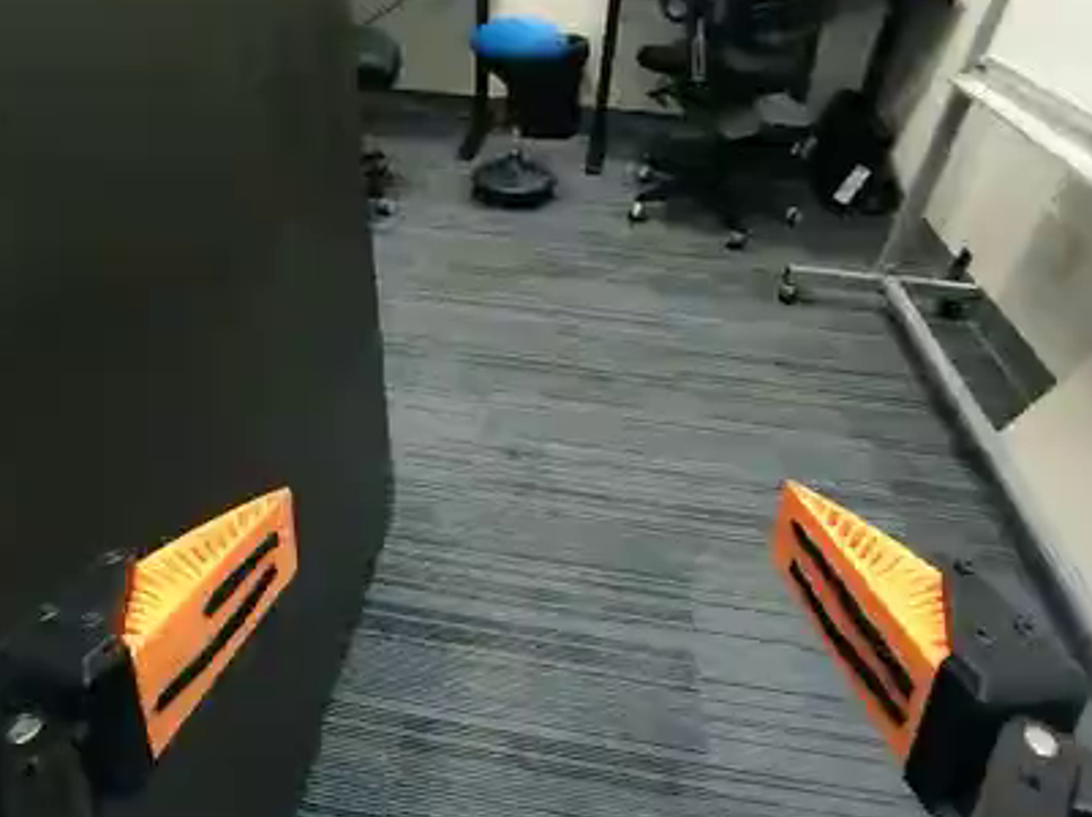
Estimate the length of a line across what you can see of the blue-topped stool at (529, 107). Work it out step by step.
True span ≈ 64.3 cm
Edges: (529, 17), (529, 208)
Span in the image = 208 - 17 = 191 px
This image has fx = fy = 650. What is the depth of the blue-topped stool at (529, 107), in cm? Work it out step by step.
Depth = focal length * true span / span in the image = 650 * 64.3 / 191 = 218.8 cm
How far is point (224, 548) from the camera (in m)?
0.153
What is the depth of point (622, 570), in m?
1.210
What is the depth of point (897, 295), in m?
1.841
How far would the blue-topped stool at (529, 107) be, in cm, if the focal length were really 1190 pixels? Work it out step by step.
Depth = focal length * true span / span in the image = 1190 * 64.3 / 191 = 400.6 cm
